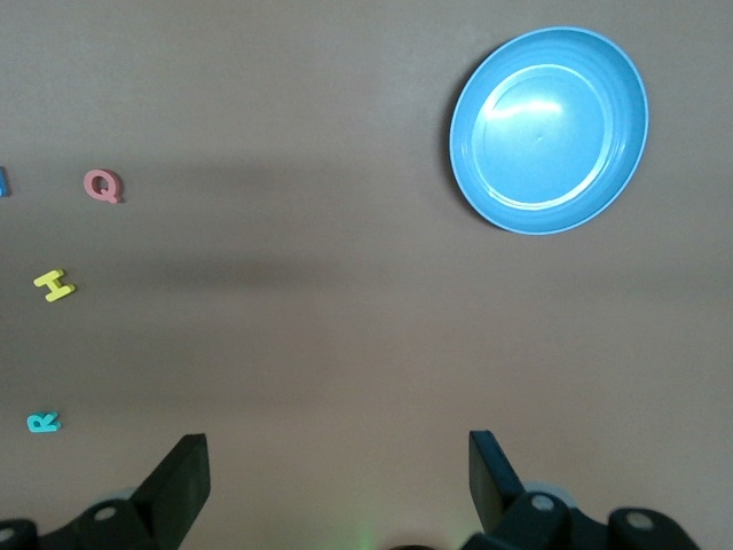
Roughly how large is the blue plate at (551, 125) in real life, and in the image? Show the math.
Real span: about 19.4 cm
Edge pixels: (482, 63), (615, 196)
Apparent span = sqrt((615 - 482)^2 + (196 - 63)^2) = 188 px
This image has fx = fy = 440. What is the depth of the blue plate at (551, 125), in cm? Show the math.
Depth = focal length * real span / apparent span = 440 * 19.4 / 188 = 45.4 cm
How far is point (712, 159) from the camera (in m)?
0.469
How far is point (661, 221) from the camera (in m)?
0.490
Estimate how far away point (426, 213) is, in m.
0.483
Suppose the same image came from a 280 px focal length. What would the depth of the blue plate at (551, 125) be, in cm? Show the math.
Depth = focal length * real span / apparent span = 280 * 19.4 / 188 = 28.9 cm
